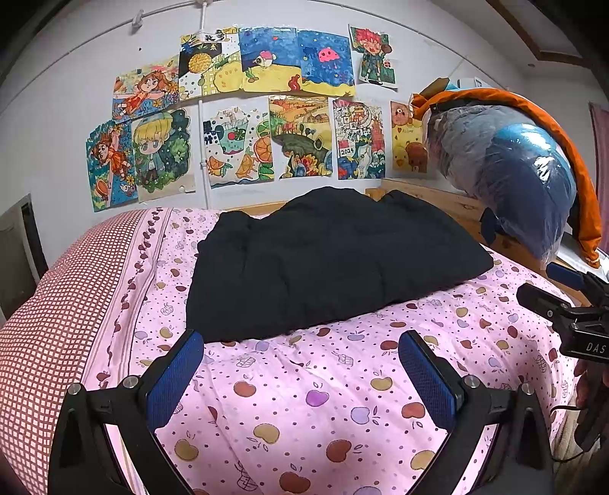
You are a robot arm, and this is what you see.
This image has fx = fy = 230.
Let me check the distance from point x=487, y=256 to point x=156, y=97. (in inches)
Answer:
45.6
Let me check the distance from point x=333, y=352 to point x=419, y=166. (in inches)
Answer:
47.6
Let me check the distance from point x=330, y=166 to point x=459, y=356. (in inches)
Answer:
36.2
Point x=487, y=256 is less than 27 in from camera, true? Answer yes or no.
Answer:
Yes.
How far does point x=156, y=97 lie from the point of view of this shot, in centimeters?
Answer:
60.8
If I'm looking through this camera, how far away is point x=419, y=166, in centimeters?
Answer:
108.6
